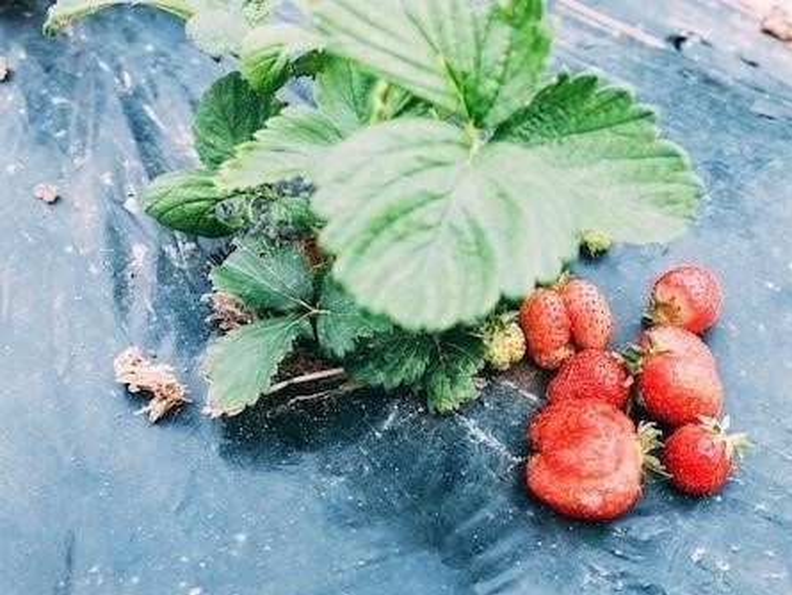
distance camera the plant debris near <150, 382>
Roughly is fine.
=> Depth: 48 cm.
Determine whether the red strawberry near <584, 460> is positioned at a distance of less than 20 cm from the camera.
=> no
Give me the range from the camera to the green leaf near <440, 221>. Roughly is fine.
=> Roughly 40 cm from the viewpoint.
In the actual world, the point at <45, 257> is how far from the green leaf near <440, 221>? Roughly is fine.
=> About 19 cm.
Give me the range from the camera to the point at <253, 565>. Roughly is fine.
=> Close to 46 cm.
depth of the point at <45, 257>
Roughly is fine.
=> Roughly 52 cm.
Range to the point at <73, 444>? Roughly is fine.
=> Roughly 48 cm from the viewpoint.
